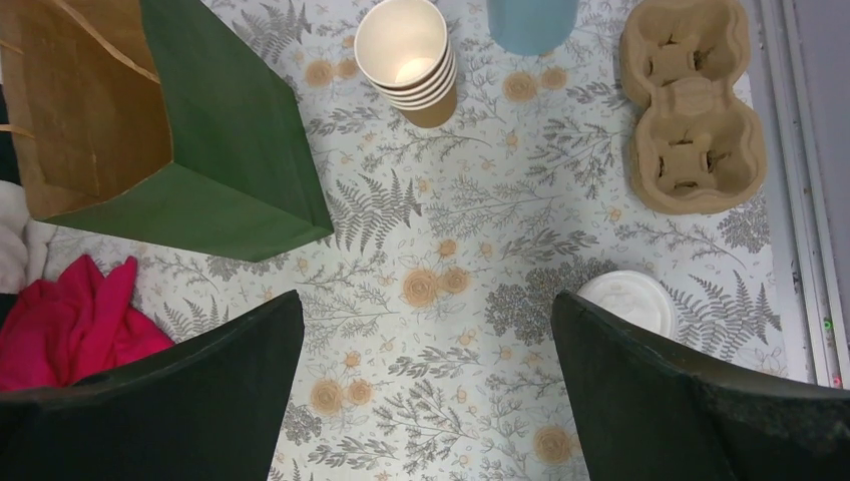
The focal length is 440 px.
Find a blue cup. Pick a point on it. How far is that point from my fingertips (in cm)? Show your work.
Where the fingertips would meet: at (426, 298), depth ≈ 14.9 cm
Blue cup: at (532, 24), depth ≈ 46.0 cm
Forward = object depth - fingertip depth = 46.0 - 14.9 = 31.1 cm
Right of the fingertips ≈ 11.1 cm
Down from the fingertips ≈ -25.4 cm
Straight-line distance = sqrt(forward^2 + right^2 + down^2) = sqrt(31.1^2 + 11.1^2 + (-25.4)^2) = 41.7 cm
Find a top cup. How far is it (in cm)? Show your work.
Location: (402, 32)
Edge pixels: (355, 45), (446, 45)
Size in pixels = 446 - 355 = 91 px
True size ≈ 8.8 cm
Distance from the camera = focal length * true size / size in pixels = 440 * 8.8 / 91 = 42.5 cm
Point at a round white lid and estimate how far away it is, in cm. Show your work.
Location: (623, 291)
Edge pixels: (598, 277), (675, 318)
Size in pixels = sqrt((675 - 598)^2 + (318 - 277)^2) = 87 px
True size ≈ 8.0 cm
Distance from the camera = focal length * true size / size in pixels = 440 * 8.0 / 87 = 40.5 cm
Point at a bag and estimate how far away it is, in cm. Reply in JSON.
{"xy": [139, 72], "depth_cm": 42.4}
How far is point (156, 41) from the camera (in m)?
0.300
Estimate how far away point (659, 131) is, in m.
0.418
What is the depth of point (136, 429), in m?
0.065
